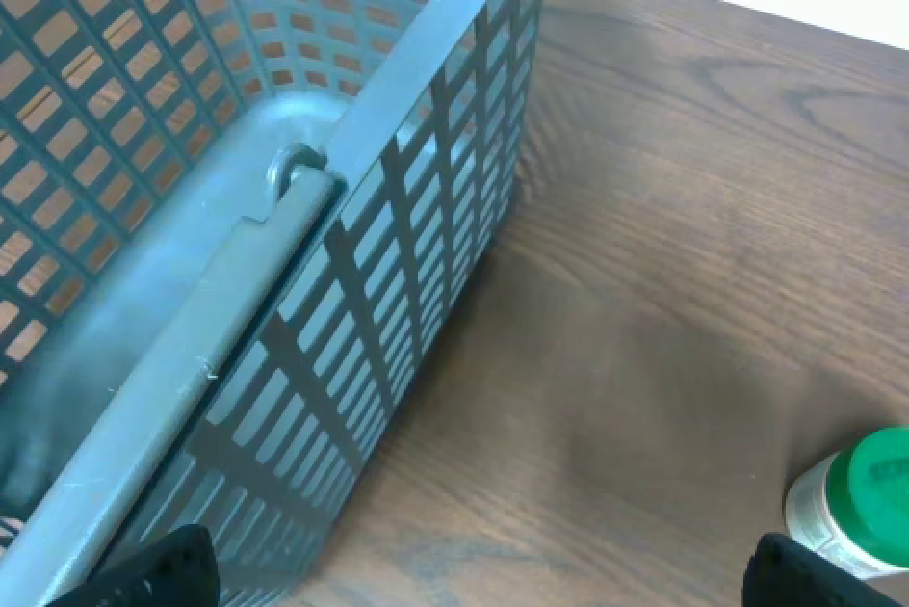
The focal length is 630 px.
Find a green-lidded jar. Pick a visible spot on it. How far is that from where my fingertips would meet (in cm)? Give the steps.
Where the fingertips would meet: pixel (476, 569), depth ≈ 9.5 cm
Green-lidded jar: pixel (886, 507), depth ≈ 29.7 cm
Forward = object depth - fingertip depth = 29.7 - 9.5 = 20.2 cm
Right of the fingertips ≈ 19.5 cm
Down from the fingertips ≈ 4.3 cm
Distance = √(forward² + right² + down²) = √(20.2² + 19.5² + 4.3²) = 28.4 cm
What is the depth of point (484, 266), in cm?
46.3
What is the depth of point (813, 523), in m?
0.335
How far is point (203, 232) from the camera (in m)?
0.456
